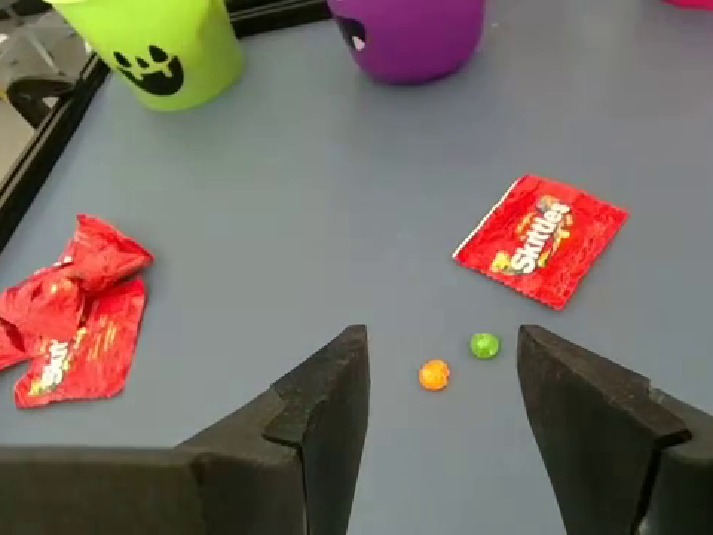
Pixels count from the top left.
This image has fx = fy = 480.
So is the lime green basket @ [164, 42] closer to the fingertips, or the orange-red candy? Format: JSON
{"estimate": "orange-red candy"}
